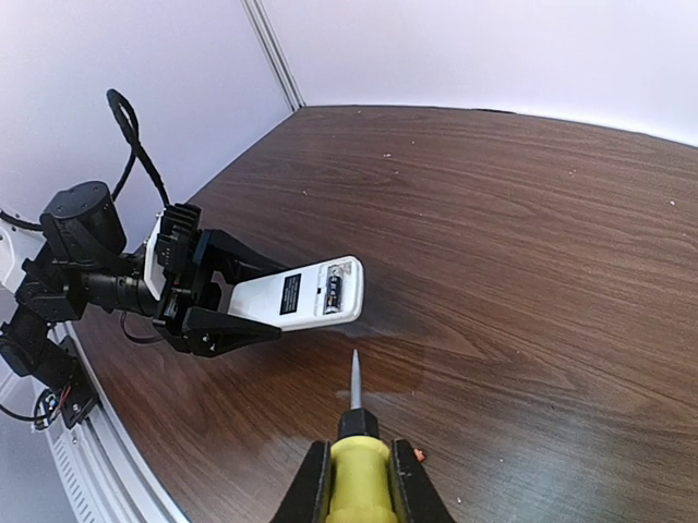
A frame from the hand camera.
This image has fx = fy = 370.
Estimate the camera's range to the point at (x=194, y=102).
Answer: Approximately 685 millimeters.
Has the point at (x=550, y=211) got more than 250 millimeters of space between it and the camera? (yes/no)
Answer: Yes.
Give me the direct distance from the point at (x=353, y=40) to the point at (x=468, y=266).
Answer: ~546 millimeters
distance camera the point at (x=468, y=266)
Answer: I'd estimate 365 millimeters.
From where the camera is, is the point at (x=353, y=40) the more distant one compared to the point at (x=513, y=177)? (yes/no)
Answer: Yes.
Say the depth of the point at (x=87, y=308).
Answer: Approximately 544 millimeters.
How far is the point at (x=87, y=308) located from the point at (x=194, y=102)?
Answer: approx 465 millimeters
